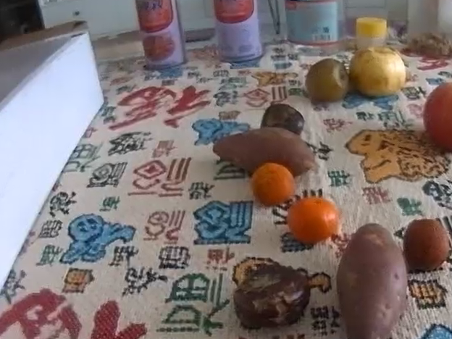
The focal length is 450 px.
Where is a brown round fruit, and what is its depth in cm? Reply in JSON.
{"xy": [427, 243], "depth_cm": 25.2}
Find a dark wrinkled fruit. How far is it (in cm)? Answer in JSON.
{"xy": [270, 295], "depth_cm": 22.5}
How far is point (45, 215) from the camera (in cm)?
33.9
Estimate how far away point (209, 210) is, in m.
0.330
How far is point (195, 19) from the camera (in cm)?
265.5
